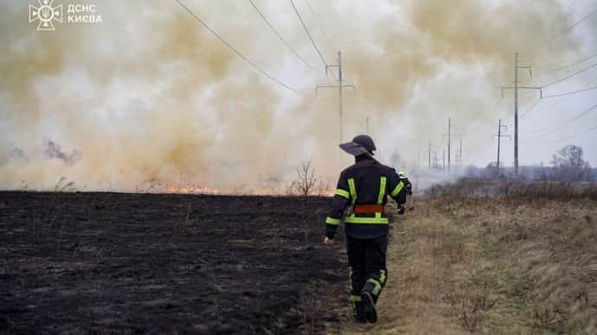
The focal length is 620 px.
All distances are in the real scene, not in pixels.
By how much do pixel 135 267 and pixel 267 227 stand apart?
7.18 meters

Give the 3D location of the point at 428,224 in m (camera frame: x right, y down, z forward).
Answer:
(3.63, 1.59, 17.27)

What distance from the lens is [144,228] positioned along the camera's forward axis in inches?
624

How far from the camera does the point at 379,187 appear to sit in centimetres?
721

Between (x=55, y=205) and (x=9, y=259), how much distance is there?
37.3 ft

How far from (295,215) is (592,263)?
11801mm

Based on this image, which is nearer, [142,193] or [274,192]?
[142,193]

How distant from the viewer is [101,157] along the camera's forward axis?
3397 cm

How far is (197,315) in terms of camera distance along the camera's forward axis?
6.83 metres

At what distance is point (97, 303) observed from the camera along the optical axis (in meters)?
7.34

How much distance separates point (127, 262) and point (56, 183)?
89.3 ft

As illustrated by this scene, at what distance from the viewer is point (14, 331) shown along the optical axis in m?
6.02

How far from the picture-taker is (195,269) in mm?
9930

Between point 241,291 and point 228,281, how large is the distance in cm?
73

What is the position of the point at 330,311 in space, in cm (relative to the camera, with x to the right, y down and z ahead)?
(39, 177, 763)

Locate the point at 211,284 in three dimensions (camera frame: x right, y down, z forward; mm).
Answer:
(-1220, 1638, 8680)

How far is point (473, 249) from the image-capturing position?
42.6 feet

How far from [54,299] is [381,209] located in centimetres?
411

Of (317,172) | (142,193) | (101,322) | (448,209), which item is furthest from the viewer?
(317,172)

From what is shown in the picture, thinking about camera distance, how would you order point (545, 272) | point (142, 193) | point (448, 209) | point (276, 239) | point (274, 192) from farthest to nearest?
point (274, 192), point (142, 193), point (448, 209), point (276, 239), point (545, 272)

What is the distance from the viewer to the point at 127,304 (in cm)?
733

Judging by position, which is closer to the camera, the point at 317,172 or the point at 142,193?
the point at 142,193

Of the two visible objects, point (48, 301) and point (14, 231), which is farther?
point (14, 231)
